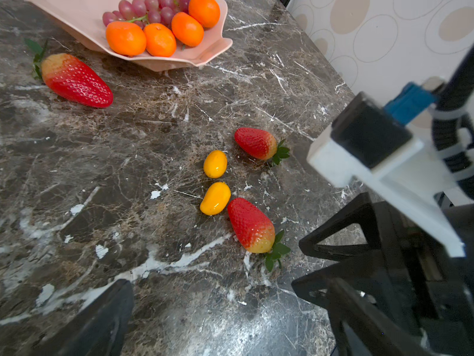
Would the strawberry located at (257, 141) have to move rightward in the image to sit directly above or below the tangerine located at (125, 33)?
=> no
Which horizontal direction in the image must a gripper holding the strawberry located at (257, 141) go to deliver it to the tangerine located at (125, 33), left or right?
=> left
